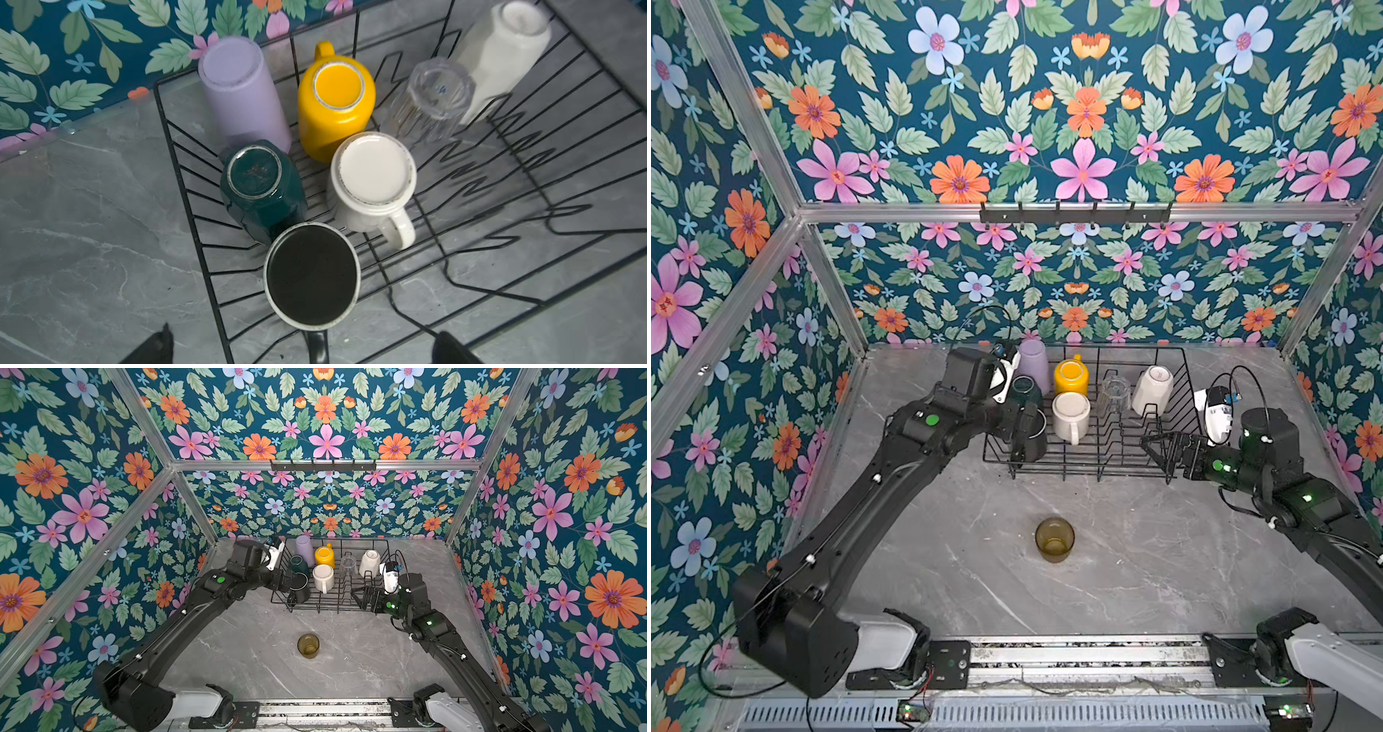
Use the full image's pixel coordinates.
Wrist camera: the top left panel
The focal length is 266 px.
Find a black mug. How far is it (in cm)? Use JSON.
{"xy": [312, 276], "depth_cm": 21.5}
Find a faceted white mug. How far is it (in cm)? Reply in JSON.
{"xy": [502, 49], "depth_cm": 26.5}
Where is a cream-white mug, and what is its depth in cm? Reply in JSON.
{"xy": [374, 177], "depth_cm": 25.1}
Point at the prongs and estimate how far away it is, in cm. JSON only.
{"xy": [479, 183], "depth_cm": 35.4}
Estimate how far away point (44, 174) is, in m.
0.38
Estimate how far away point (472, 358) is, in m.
0.08
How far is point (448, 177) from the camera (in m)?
0.36
